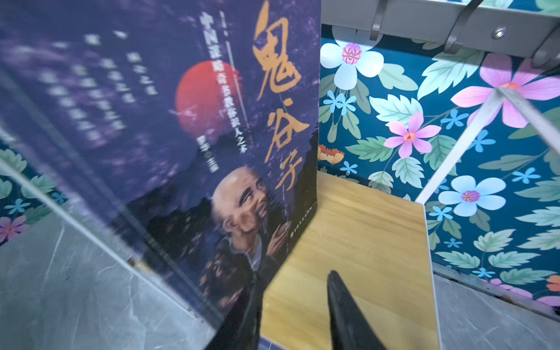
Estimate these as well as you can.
measured depth of the point at x=250, y=38: 10.1 centimeters
distance the point at x=250, y=38 to the point at x=120, y=224: 10.1 centimeters
the point at x=315, y=251 or the point at x=120, y=224 nearer camera: The point at x=120, y=224
the point at x=396, y=126 ↔ the point at x=283, y=302 distance: 28.1 centimeters
which farther the point at x=476, y=80 or the point at x=283, y=302: The point at x=476, y=80
